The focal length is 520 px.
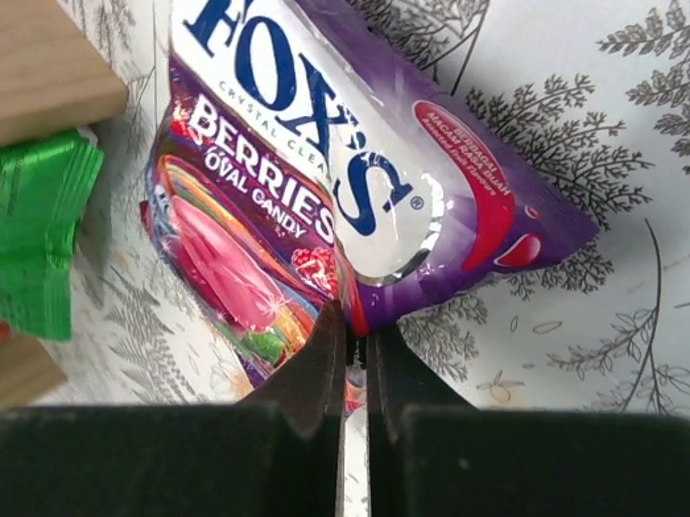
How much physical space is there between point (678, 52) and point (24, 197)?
22.9cm

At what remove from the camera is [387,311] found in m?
0.118

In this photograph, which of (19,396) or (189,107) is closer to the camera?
(189,107)

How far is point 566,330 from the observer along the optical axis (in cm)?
13.8

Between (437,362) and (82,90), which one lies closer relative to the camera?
(437,362)

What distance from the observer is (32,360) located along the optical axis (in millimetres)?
503

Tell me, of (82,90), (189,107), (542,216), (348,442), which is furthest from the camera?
(82,90)

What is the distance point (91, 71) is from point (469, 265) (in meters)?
0.191

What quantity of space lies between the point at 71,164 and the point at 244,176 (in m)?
0.104

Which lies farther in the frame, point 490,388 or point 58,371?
point 58,371

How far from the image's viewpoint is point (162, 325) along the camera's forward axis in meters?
0.306

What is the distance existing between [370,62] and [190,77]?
57 millimetres

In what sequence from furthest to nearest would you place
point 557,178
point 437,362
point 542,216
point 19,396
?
point 19,396 → point 437,362 → point 557,178 → point 542,216

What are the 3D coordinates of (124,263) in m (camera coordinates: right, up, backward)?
(-0.127, -0.003, -0.303)

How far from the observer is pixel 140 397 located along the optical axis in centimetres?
39.0

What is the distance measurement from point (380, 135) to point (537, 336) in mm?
78

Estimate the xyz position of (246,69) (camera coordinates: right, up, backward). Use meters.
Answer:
(-0.024, 0.046, -0.125)

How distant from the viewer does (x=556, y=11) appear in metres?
0.106

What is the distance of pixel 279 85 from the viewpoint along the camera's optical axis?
0.121m

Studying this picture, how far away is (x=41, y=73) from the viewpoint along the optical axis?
0.206 m

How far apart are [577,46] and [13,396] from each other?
1.785 feet

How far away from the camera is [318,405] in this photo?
3.03 inches

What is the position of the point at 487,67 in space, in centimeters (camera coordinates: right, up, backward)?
(3.4, 4.5, -12.1)
